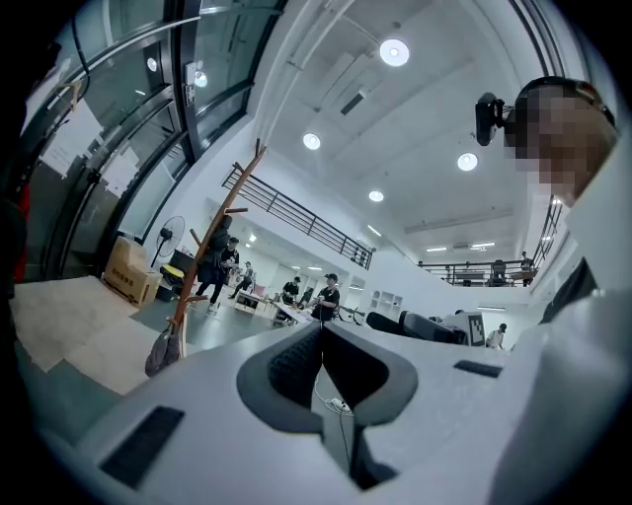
Q1. Which one is more in the foreground, the stand near [197, 260] or the spot at [235, 313]? Use a full sentence.
A1. Depth-wise, of the stand near [197, 260] and the spot at [235, 313], the nearer is the stand near [197, 260].

Q2. In this picture, how far from the camera is the spot at [201, 153] in metres? Round it. Use a full sentence.
A2. The camera's distance to the spot at [201, 153] comes out to 2.2m.

Q3. The spot at [261, 207] is how far from the camera in metres? Round it. Use a full sentence.
A3. The estimated depth of the spot at [261, 207] from the camera is 4.0m.

Q4. Find how much deeper the spot at [352, 203] is than the spot at [376, 133] in this image. Report lengths in metres. Round it. Use a full sentence.
A4. With the spot at [376, 133] set to zero depth, the spot at [352, 203] sits at 2.9m.

Q5. The spot at [288, 150] — depth in metres? Round it. Use a full sentence.
A5. The camera depth at the spot at [288, 150] is 4.7m.

Q6. What distance separates the spot at [354, 133] from the camera in metres? Round it. Use a full sentence.
A6. The spot at [354, 133] appears at a camera distance of 3.7m.

